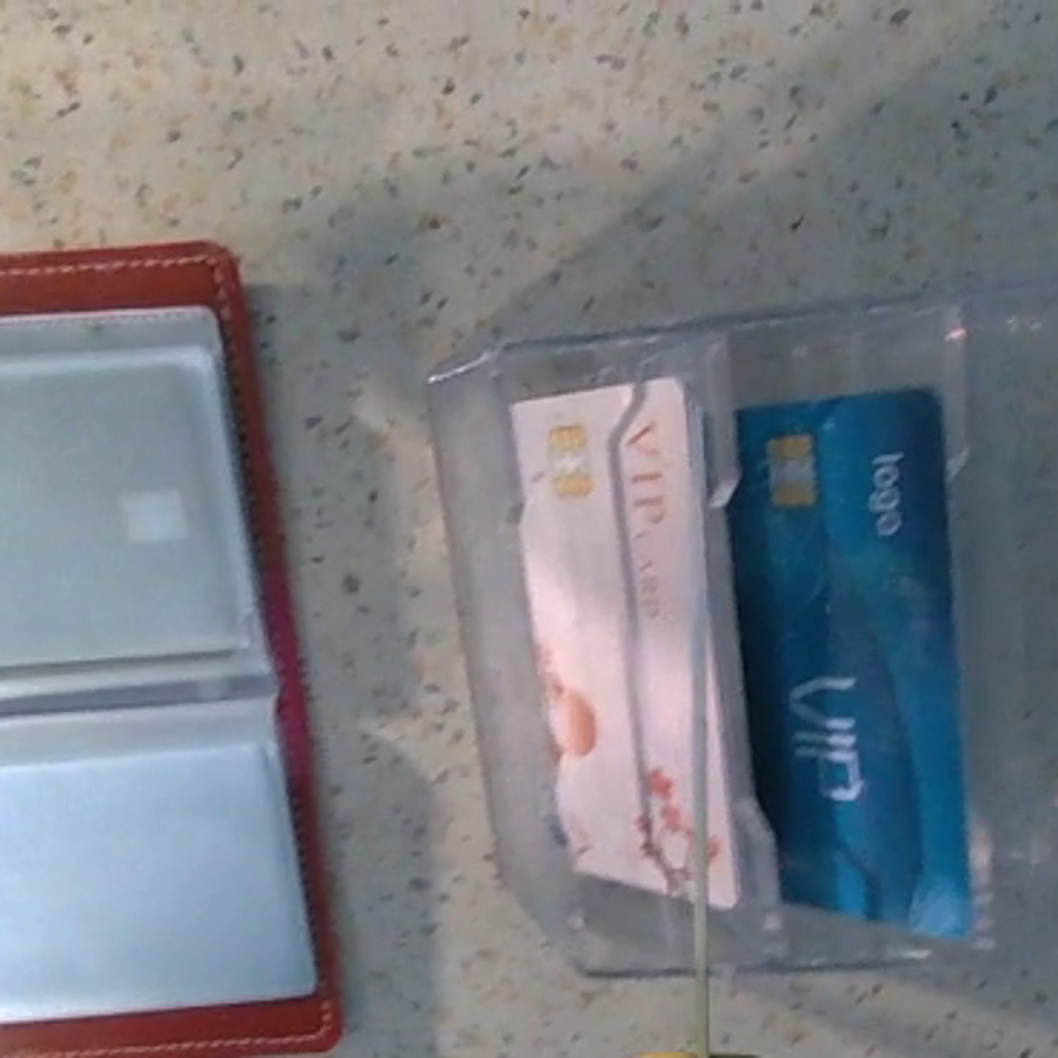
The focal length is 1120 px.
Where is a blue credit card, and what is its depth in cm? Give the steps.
Location: (842, 559)
Endpoints: (833, 400), (862, 916)
Apparent size = sqrt((862 - 833)^2 + (916 - 400)^2) = 517 px
True size ≈ 8.2 cm
Distance from the camera = focal length * true size / apparent size = 1120 * 8.2 / 517 = 17.8 cm
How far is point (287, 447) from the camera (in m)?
0.210
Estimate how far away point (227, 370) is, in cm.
19.9
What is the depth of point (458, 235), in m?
0.203
